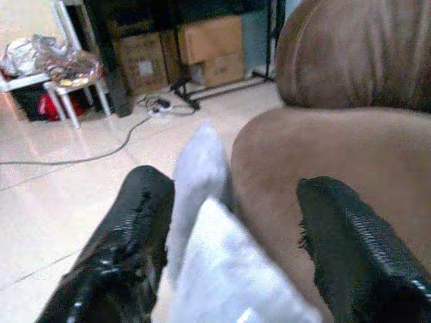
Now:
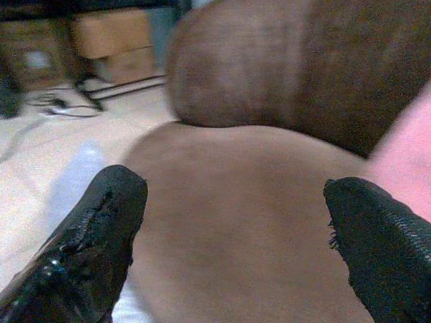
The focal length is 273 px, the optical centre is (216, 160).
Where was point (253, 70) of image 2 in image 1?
[373, 48]
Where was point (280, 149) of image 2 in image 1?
[408, 128]
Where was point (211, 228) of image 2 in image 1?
hidden
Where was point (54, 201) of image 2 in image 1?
[184, 167]
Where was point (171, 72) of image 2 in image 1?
[285, 54]
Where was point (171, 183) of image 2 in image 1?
[294, 152]
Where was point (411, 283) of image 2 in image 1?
on the gripper
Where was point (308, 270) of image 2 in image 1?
out of view
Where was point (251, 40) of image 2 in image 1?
[373, 16]
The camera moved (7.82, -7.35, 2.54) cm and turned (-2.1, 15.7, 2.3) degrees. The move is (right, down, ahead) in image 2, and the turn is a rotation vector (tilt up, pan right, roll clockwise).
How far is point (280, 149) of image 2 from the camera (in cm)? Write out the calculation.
In image 1: (408, 128)
Lens distortion: small
Without the rotation = (408, 128) rotated by (2.1, -15.7, -2.3) degrees = (312, 117)
Disparity in x = 312 - 280 = 32 px
Pixels from centre = 312 - 216 = 96 px
Depth = (focal length * move right - pixels from centre * move ahead) / disparity = (273 * 7.82 - 96 * 2.54) / 32 = (2134.86 - 243.84) / 32 = 1891.02 / 32 = 59.1 cm
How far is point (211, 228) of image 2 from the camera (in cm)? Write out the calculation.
In image 1: hidden, so can't triangulate
Depth: about 39.1 cm
